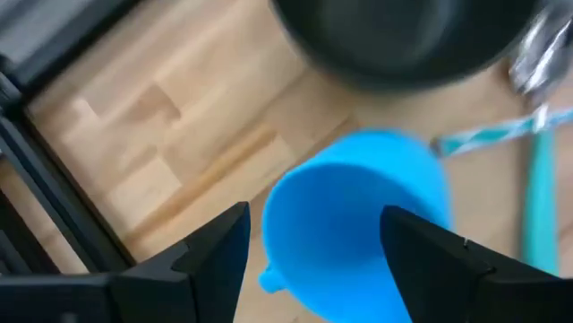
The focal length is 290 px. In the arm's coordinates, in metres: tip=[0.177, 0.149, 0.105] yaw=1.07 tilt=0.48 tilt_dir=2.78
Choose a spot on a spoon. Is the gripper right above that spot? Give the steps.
Spoon: at (542, 57)
Where the gripper would land: (313, 208)
Gap right in the image ≈ 0.160 m
Gap up in the image ≈ 0.104 m
Image right, in the arm's axes = (cos(yaw), sin(yaw)) = (cos(1.07), sin(1.07)) = (0.480, 0.877)
Image up, in the arm's axes = (-sin(yaw), cos(yaw)) = (-0.877, 0.480)
Move = gap right · image right + gap up · image up = 0.160 · (0.480, 0.877) + 0.104 · (-0.877, 0.480) = (-0.014, 0.190) m
Target = tip + move = (0.177, 0.149) + (-0.014, 0.190) = (0.163, 0.339) m
Length of the move = √((-0.014)² + 0.190²) = 0.191 m
Lined up (within 0.02 m)? 0.191 ≥ 0.02, so no
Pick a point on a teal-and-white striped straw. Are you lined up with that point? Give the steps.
Teal-and-white striped straw: at (457, 144)
Where the gripper would land: (313, 208)
Gap right in the image ≈ 0.103 m
Gap up in the image ≈ 0.045 m
Image right, in the arm's axes = (cos(yaw), sin(yaw)) = (cos(1.07), sin(1.07)) = (0.480, 0.877)
Image up, in the arm's axes = (-sin(yaw), cos(yaw)) = (-0.877, 0.480)
Move = gap right · image right + gap up · image up = 0.103 · (0.480, 0.877) + 0.045 · (-0.877, 0.480) = (0.010, 0.112) m
Target = tip + move = (0.177, 0.149) + (0.010, 0.112) = (0.187, 0.261) m
Length of the move = √(0.010² + 0.112²) = 0.112 m
Lined up (within 0.02 m)? 0.112 ≥ 0.02, so no
